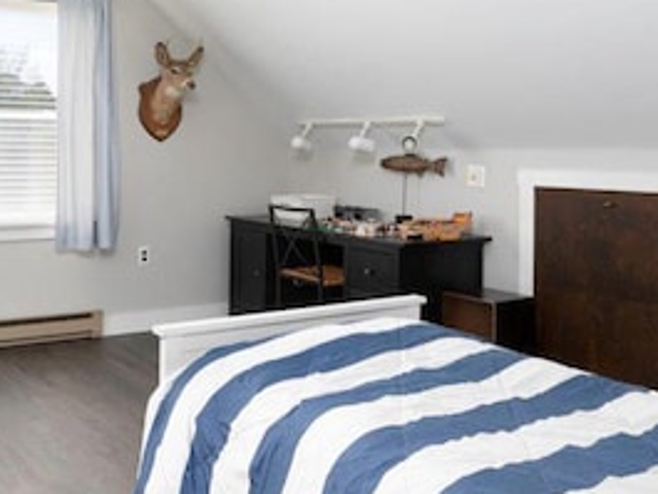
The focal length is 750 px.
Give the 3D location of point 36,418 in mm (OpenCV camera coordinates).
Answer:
(-1322, 781, 3314)

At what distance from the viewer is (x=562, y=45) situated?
11.1 feet

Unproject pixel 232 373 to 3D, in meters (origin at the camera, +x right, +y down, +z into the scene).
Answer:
(-0.29, 0.36, 2.22)

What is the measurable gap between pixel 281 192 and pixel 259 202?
20cm

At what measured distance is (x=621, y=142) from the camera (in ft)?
12.6

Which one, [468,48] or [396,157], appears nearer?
[468,48]

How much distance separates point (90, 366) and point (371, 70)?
2258 millimetres

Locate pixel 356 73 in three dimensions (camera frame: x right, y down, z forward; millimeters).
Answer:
(137, -991, 4350)

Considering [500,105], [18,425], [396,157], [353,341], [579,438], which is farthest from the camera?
[396,157]

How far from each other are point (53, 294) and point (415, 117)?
94.6 inches

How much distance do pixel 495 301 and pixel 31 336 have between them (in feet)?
8.61

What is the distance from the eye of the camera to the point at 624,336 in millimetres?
4002

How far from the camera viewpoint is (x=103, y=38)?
4.34m

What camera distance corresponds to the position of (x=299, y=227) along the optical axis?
15.5ft

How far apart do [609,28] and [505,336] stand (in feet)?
5.42

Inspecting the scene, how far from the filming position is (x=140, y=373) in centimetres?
408

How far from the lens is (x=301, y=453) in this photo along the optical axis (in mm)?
1868

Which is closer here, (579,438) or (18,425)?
(579,438)

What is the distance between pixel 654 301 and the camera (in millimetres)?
3886

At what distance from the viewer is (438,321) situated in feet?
14.1

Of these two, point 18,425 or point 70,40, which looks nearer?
point 18,425

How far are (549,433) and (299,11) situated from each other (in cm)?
271

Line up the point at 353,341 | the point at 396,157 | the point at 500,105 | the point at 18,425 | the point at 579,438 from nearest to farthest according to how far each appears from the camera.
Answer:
the point at 579,438, the point at 353,341, the point at 18,425, the point at 500,105, the point at 396,157
